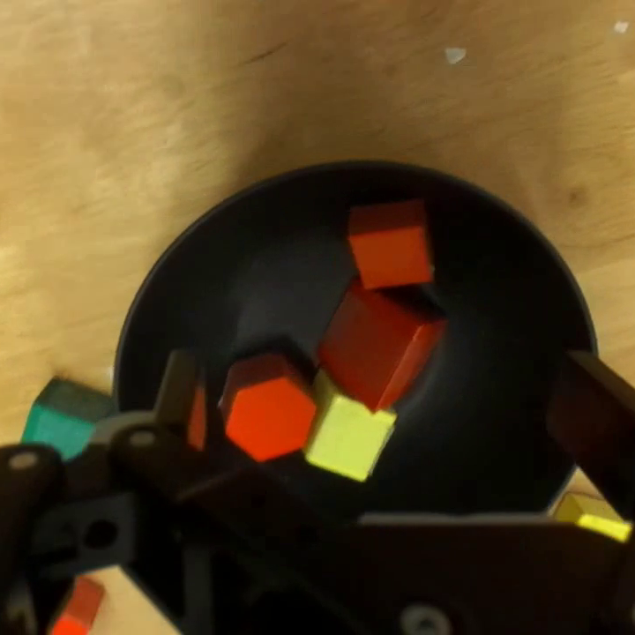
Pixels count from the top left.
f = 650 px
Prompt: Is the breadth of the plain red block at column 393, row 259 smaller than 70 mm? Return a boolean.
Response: true

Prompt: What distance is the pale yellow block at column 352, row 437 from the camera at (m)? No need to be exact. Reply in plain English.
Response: The range from the camera to the pale yellow block at column 352, row 437 is 0.27 m.

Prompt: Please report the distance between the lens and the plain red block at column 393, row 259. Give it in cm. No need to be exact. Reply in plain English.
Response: The z-distance from the camera to the plain red block at column 393, row 259 is 25 cm.

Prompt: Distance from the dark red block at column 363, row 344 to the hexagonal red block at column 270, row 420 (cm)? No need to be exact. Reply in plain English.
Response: A straight line from the hexagonal red block at column 270, row 420 to the dark red block at column 363, row 344 would be 5 cm long.

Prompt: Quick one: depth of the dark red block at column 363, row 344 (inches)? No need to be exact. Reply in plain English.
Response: From the lens, the dark red block at column 363, row 344 is about 11 in away.

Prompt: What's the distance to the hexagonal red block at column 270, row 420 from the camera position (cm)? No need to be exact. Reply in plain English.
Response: The depth of the hexagonal red block at column 270, row 420 is 27 cm.

